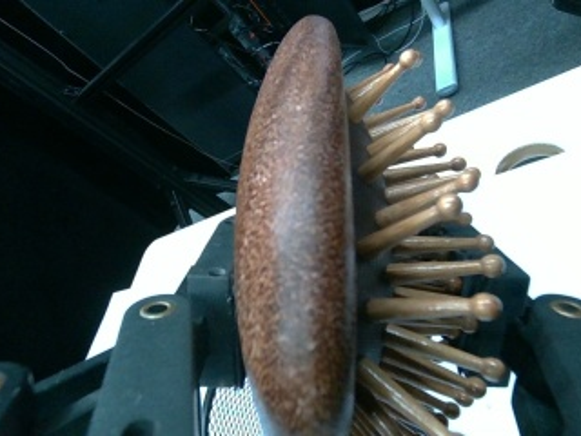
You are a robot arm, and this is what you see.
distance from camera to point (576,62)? 1007 millimeters
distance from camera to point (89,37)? 1291 millimeters
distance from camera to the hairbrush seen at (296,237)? 59 millimeters
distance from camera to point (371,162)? 80 millimeters
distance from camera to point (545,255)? 222 millimeters
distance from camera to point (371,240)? 73 millimeters
